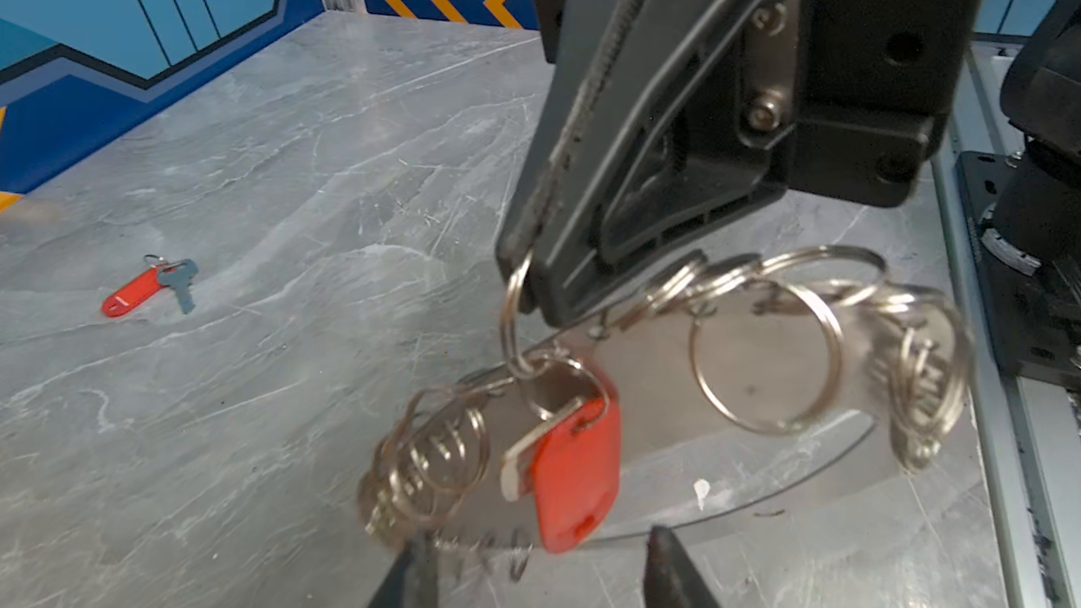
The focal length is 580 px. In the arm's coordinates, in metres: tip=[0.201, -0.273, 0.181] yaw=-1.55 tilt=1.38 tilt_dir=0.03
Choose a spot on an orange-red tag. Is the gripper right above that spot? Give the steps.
Orange-red tag: at (573, 479)
Going straight down, the gripper lands: below the picture
Offset right in the picture ≈ 0.006 m
Offset up in the picture ≈ 0.015 m
Picture right, in the arm's axes = (cos(yaw), sin(yaw)) = (cos(-1.55), sin(-1.55)) = (0.021, -1.000)
Picture up, in the arm's axes = (-sin(yaw), cos(yaw)) = (1.000, 0.021)
Move = offset right × picture right + offset up × picture up = 0.006 × (0.021, -1.000) + 0.015 × (1.000, 0.021) = (0.015, -0.006) m
Goal = tip + move = (0.201, -0.273) + (0.015, -0.006) = (0.216, -0.279) m
Distance to move = √(0.015² + (-0.006)²) = 0.016 m
Lined up (within 0.02 m)? 0.016 < 0.02, so yes
